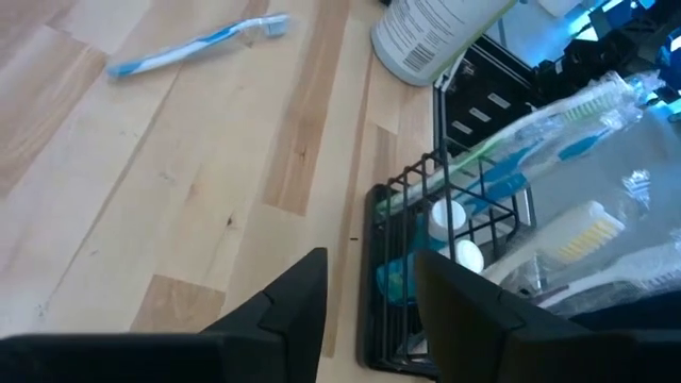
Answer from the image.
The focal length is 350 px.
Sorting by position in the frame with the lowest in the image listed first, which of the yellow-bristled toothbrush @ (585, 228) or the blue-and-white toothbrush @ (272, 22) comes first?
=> the yellow-bristled toothbrush
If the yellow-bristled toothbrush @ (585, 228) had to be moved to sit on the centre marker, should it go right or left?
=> left
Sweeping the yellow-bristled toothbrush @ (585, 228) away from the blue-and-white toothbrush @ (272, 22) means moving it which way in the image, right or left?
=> right
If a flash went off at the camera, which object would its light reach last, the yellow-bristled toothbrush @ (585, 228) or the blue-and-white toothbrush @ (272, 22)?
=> the blue-and-white toothbrush
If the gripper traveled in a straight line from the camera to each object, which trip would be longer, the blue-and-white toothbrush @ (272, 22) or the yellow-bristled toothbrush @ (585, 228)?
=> the blue-and-white toothbrush
